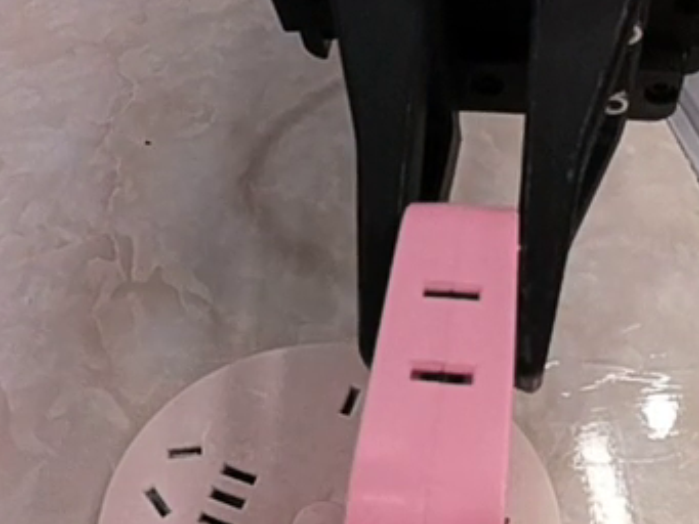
pixel (611, 449) observed depth: 18.5 cm.
pixel (611, 449) distance from pixel (9, 518): 16.5 cm.
camera range to pixel (314, 447): 15.9 cm.
measured depth of pixel (443, 396): 7.8 cm.
range to pixel (632, 473): 17.9 cm.
pixel (124, 520) depth value: 14.7 cm.
